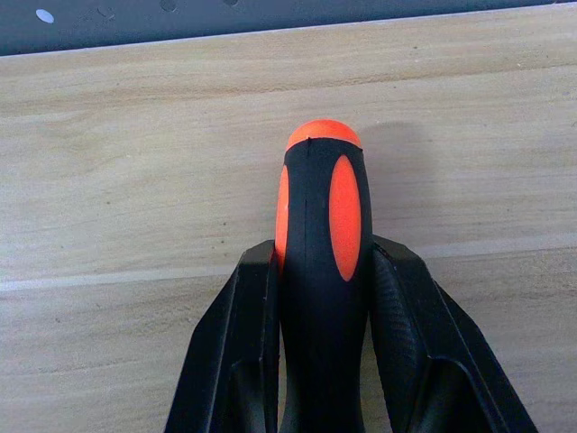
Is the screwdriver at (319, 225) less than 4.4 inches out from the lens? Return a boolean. True
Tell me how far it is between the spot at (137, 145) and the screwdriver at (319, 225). As the crow flies, the spot at (137, 145) to the screwdriver at (319, 225) is 3.2 inches.
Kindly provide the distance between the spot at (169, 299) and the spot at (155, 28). Taking depth into account, the spot at (169, 299) and the spot at (155, 28) are 4.8 inches apart.
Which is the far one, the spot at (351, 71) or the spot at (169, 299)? Looking at the spot at (351, 71) and the spot at (169, 299), the one further back is the spot at (351, 71).
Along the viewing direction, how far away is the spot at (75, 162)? Along the camera's viewing axis, the spot at (75, 162) is 5.0 inches out.
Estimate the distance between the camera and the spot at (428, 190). From where the picture was taken, the spot at (428, 190) is about 4.5 inches away.
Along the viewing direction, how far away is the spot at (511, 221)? In this image, the depth of the spot at (511, 221) is roughly 4.3 inches.
